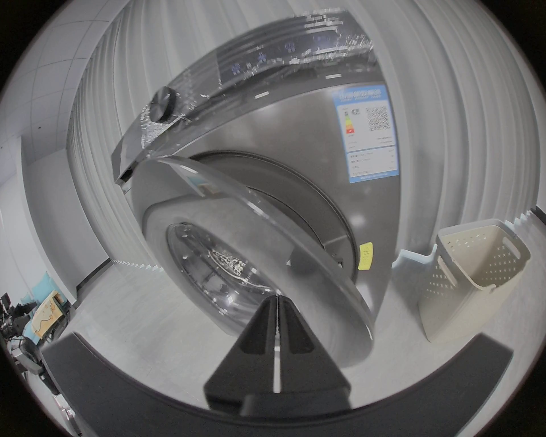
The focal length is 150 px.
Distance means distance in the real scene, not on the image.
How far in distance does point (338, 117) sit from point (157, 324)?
50.33 inches

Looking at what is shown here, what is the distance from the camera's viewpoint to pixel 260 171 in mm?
191

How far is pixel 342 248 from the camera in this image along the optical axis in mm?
214

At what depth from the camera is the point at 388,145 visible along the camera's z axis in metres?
0.133

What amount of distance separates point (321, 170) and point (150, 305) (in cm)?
145.4

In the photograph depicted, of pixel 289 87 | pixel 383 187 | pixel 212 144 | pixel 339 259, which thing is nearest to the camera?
pixel 289 87

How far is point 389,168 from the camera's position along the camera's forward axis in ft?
0.472

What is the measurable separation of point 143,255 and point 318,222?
1.925 m

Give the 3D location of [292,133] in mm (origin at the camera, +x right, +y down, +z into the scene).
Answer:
(23, -98, 156)

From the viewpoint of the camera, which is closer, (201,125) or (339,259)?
(201,125)

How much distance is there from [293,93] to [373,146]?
0.358 feet

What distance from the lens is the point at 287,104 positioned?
0.465 feet

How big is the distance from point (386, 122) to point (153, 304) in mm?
1521

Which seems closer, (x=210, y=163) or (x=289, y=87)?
(x=289, y=87)

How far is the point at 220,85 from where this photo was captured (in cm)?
13.8

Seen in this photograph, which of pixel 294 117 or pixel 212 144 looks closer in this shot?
pixel 294 117

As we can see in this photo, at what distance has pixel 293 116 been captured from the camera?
0.147 m

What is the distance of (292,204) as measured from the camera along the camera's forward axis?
20.6 cm

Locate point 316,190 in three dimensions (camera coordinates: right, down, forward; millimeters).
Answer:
(55, -36, 183)

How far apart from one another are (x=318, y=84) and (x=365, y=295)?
0.345m

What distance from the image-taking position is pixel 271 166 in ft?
0.603

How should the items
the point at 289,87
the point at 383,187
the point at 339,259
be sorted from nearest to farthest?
1. the point at 289,87
2. the point at 383,187
3. the point at 339,259

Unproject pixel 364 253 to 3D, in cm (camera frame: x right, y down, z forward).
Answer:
(14.1, 5.4, 20.0)
